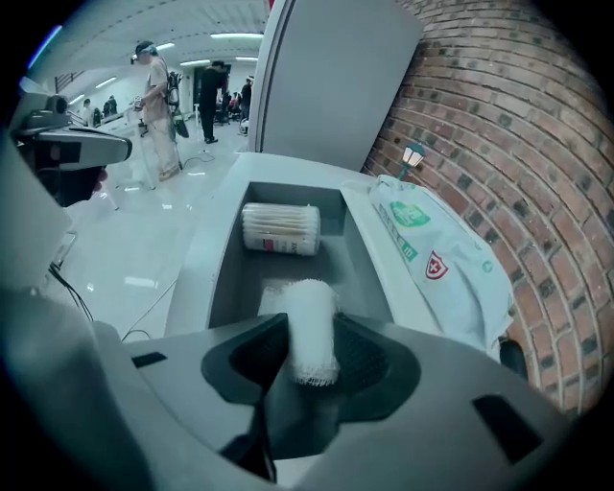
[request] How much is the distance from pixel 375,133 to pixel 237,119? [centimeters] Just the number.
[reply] 525
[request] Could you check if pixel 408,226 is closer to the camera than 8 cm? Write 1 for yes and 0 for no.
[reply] 0
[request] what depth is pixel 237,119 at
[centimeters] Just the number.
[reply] 350
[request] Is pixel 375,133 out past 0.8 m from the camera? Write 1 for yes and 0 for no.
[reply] 0
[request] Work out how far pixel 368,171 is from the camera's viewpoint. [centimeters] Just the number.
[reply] 71
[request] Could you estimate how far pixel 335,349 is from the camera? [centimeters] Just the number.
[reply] 10
